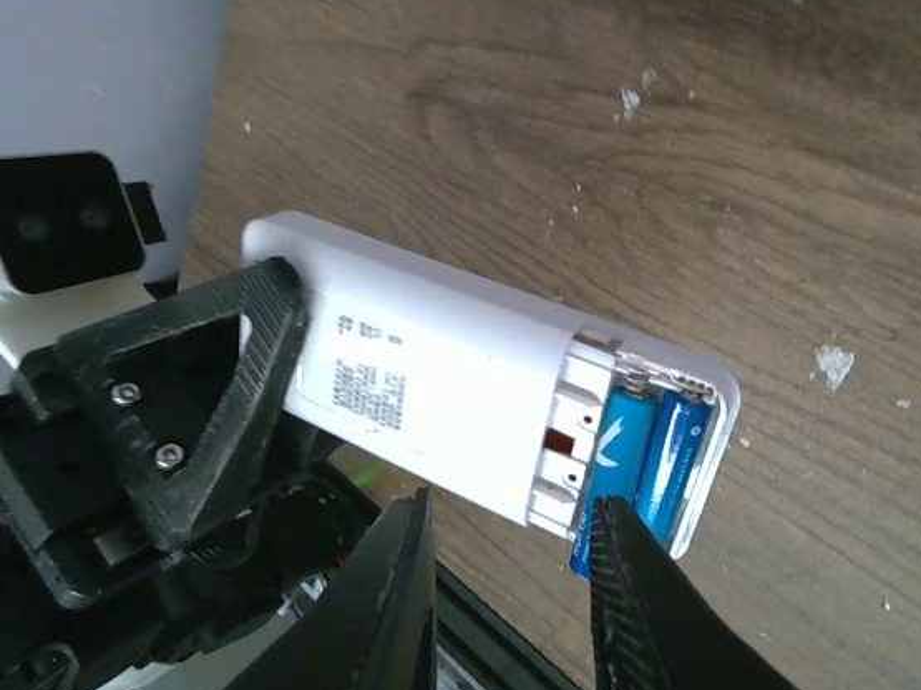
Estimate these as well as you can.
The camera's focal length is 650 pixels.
Q: Would light from a torch held at the white rectangular plastic handset have to travel right or left across the picture to reach the blue battery at [633, 408]?
A: Right
Q: Would a gripper moving from the blue battery at [633, 408] to the white rectangular plastic handset need to go leftward in the frame?
A: Yes
